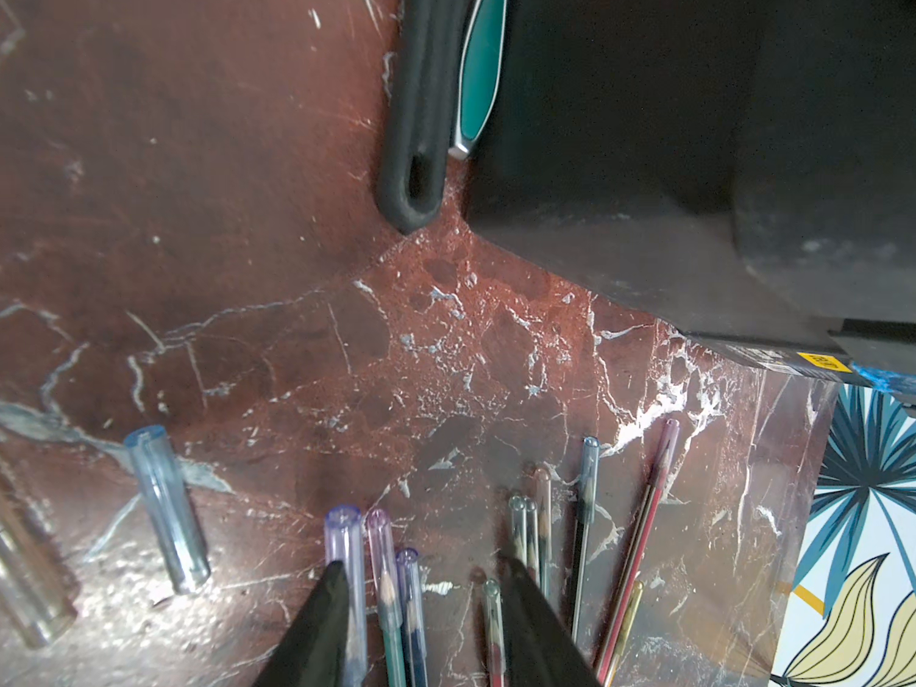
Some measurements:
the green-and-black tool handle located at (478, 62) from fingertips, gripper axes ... Right: 2.0 cm, up: 10.7 cm, forward: 11.8 cm.
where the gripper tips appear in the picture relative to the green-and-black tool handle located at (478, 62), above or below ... Below.
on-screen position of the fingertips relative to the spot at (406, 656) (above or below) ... Above.
